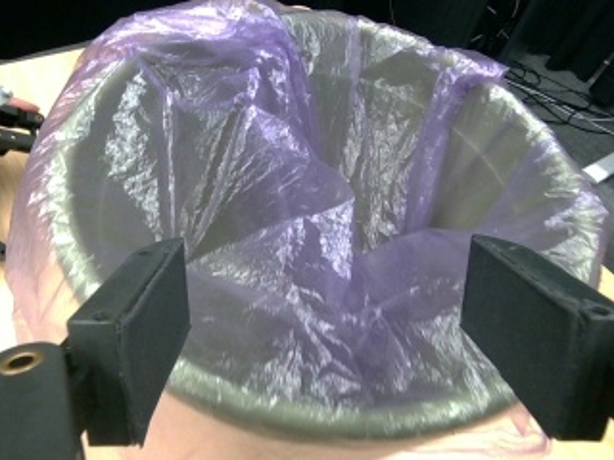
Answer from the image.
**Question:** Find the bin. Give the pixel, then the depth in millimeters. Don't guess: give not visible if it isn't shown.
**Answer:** (306,407), 117 mm

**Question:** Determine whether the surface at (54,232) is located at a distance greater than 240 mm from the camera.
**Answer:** No.

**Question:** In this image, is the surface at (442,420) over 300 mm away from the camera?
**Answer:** No.

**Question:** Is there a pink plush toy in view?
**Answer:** No.

